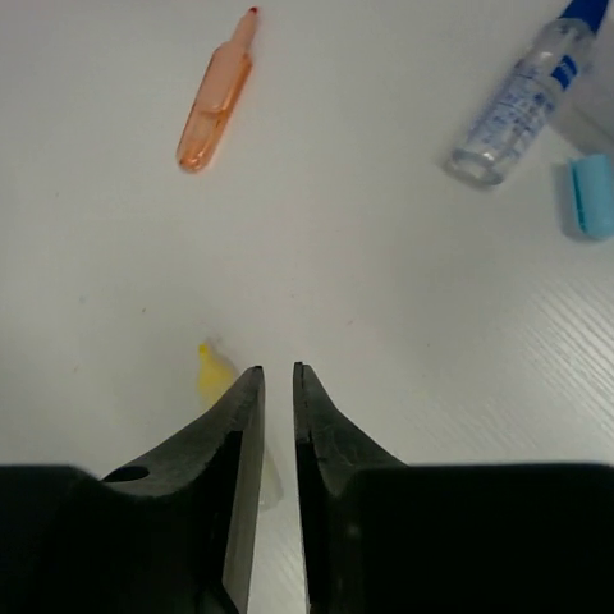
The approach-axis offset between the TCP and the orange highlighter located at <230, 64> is 0.245 metres.
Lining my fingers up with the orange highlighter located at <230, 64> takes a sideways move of 0.035 metres to the left.
